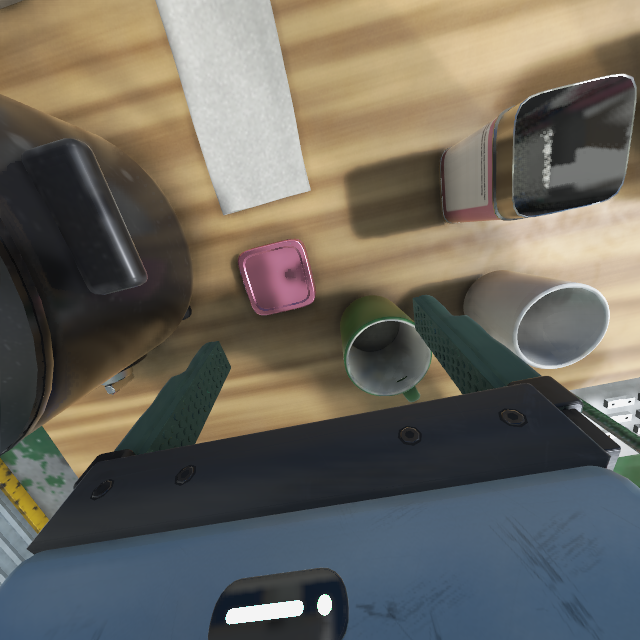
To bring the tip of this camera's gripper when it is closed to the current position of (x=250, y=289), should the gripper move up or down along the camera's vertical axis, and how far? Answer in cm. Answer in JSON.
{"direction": "up", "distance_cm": 4.3}

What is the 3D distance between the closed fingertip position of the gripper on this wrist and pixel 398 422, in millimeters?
97

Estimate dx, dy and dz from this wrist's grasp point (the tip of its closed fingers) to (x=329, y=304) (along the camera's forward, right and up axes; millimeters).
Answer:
(171, 14, 27)

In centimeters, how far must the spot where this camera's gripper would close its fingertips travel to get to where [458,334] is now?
7.5

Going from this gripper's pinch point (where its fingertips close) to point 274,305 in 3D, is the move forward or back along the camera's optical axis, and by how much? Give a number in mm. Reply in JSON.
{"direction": "forward", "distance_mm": 155}

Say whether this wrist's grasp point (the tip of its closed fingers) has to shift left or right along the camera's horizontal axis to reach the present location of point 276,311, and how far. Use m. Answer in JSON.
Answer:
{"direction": "left", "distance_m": 0.049}

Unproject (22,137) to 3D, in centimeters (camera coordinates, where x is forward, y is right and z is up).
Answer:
(14.7, -16.5, 10.1)

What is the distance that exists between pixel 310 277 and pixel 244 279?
0.074m

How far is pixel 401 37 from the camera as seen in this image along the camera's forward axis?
243 millimetres

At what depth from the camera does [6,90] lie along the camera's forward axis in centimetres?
25.9

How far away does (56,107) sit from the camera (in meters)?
0.263

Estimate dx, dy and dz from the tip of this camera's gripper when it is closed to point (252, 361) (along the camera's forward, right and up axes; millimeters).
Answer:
(197, -87, -46)

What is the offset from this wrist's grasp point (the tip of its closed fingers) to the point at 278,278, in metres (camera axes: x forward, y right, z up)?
(0.144, -0.045, 0.055)

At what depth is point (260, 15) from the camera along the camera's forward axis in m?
0.237

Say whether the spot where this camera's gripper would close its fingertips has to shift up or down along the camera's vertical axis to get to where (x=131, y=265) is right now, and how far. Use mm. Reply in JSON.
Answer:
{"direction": "up", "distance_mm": 40}

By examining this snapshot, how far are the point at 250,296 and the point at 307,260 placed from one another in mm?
77

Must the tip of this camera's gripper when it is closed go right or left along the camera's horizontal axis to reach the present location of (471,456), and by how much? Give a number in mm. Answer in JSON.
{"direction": "right", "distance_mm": 30}

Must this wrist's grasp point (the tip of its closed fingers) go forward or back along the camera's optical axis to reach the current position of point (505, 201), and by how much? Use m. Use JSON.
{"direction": "forward", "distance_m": 0.036}

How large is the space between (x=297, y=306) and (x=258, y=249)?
75 millimetres

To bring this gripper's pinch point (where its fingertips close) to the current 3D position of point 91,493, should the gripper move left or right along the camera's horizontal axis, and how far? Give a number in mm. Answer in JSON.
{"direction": "left", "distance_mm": 51}
